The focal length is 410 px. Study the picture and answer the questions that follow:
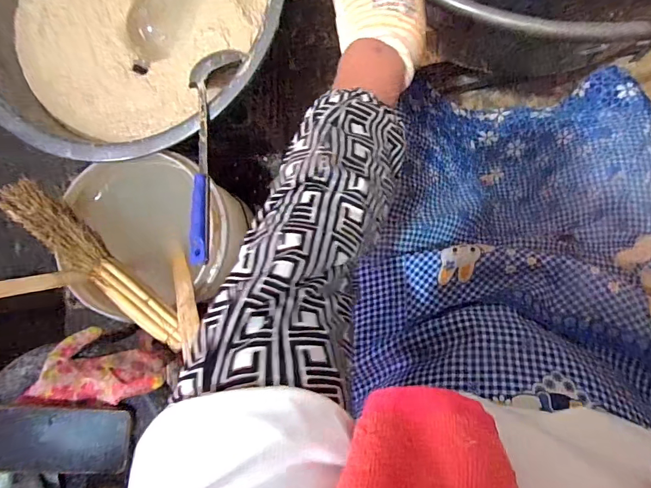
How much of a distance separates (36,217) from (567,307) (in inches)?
26.59

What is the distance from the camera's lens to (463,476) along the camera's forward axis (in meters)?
0.153

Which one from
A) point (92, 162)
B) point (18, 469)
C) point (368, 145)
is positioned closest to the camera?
point (368, 145)

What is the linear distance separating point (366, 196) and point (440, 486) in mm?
180

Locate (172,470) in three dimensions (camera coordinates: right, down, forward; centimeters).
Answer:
(-6.3, 9.5, 17.6)

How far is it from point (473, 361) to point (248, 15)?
2.072ft

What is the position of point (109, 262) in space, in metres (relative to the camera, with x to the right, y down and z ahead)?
(-0.295, 0.026, 0.585)

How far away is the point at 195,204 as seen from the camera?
53.2 centimetres

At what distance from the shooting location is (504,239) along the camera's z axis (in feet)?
1.452

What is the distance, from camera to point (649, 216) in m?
0.389

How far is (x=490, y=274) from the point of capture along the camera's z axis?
15.19 inches

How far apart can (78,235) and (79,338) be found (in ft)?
0.490

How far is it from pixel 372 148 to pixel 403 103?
0.619 ft

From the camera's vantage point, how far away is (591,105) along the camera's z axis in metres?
0.500

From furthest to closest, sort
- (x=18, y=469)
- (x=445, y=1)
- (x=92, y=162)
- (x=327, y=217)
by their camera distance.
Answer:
(x=92, y=162), (x=18, y=469), (x=445, y=1), (x=327, y=217)

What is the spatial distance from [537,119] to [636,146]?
0.410ft

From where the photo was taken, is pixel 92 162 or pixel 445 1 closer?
pixel 445 1

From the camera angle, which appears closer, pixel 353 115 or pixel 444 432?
pixel 444 432

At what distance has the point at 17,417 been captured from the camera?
51.8cm

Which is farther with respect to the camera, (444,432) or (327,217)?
(327,217)

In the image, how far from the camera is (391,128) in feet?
1.060

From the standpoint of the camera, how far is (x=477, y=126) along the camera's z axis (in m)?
0.577

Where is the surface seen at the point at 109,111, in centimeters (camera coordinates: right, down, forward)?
(-35.3, -21.8, 70.2)
